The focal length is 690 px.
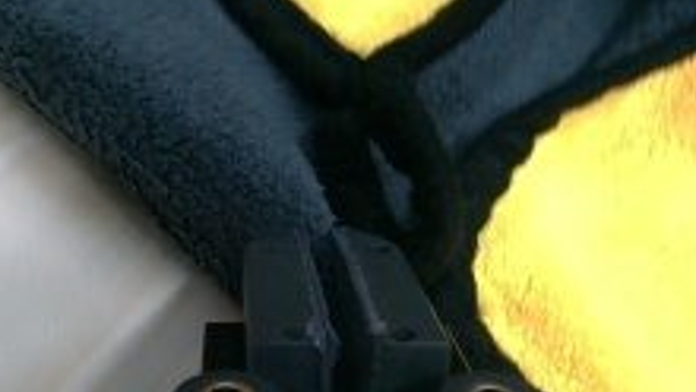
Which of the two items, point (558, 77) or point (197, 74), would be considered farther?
point (558, 77)

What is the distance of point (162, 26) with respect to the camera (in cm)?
12.4

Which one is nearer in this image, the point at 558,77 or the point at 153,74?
the point at 153,74

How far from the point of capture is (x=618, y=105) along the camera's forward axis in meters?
0.173

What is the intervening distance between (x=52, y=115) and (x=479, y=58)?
95mm

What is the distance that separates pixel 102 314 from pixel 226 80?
46 millimetres

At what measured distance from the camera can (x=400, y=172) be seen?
0.122m

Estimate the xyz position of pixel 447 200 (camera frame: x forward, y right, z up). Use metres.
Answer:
(0.113, 0.015, -0.001)

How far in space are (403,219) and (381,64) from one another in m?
0.042

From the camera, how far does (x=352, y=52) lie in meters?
0.144

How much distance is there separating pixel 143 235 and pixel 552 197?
0.262ft

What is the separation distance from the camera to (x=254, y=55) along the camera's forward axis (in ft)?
0.454

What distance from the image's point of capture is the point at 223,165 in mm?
105

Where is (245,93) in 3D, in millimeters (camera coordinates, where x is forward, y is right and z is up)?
(123, -19, 18)

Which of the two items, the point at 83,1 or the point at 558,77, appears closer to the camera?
the point at 83,1

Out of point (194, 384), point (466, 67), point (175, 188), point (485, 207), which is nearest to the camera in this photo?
point (194, 384)

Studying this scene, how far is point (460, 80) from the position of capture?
0.509ft

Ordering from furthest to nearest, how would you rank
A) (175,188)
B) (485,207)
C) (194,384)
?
(485,207), (175,188), (194,384)

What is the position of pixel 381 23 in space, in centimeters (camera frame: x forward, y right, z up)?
(16.0, 0.7, 3.9)

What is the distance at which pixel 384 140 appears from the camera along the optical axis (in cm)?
12.4

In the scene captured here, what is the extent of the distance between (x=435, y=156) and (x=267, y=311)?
0.050m

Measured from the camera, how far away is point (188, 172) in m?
0.104

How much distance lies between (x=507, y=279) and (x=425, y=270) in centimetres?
1.9
